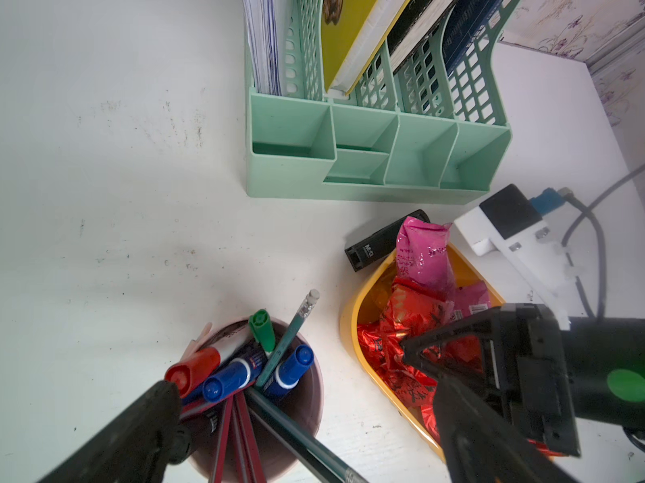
distance from the surface at x=630, y=382 to the surface at x=78, y=324? Use a full sentence.
The Euclidean distance from the surface at x=630, y=382 to the surface at x=78, y=324 measures 40.9 centimetres.
I'd like to know how much farther the surface at x=356, y=93 is than the surface at x=150, y=124 from where the camera is. Use a full sentence.
The surface at x=356, y=93 is farther from the camera than the surface at x=150, y=124 by 9.9 centimetres.
Okay, the surface at x=78, y=324 versus the surface at x=630, y=382: which one's closer to the camera? Use a full sentence.
Comparing the surface at x=78, y=324 and the surface at x=630, y=382, the smaller distance from the camera belongs to the surface at x=630, y=382.
In this image, which is closer: the surface at x=305, y=404 or the surface at x=32, y=129? Use a full sentence.
Between the surface at x=305, y=404 and the surface at x=32, y=129, the one closer to the camera is the surface at x=305, y=404.
Estimate the distance that separates the surface at x=541, y=437 and the surface at x=32, y=129. Use a full sentence.
The distance separating the surface at x=541, y=437 and the surface at x=32, y=129 is roughly 49.8 centimetres.
How far away does the surface at x=541, y=437 sit from the point where this was shot? Use a full sentence.
By my estimate, the surface at x=541, y=437 is 16.1 centimetres from the camera.
Determine the distance from the surface at x=150, y=124 to the surface at x=356, y=93. Use a full sentence.
From the surface at x=150, y=124 to the surface at x=356, y=93 it is 28.5 centimetres.
